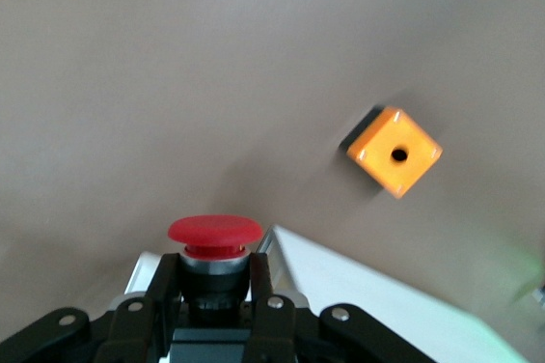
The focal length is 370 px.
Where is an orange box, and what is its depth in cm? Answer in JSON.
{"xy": [392, 148], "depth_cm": 43.6}
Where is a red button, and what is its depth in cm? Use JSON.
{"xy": [209, 237], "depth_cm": 14.3}
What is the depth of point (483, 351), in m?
0.46
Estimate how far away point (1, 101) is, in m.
0.46
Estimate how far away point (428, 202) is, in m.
0.52
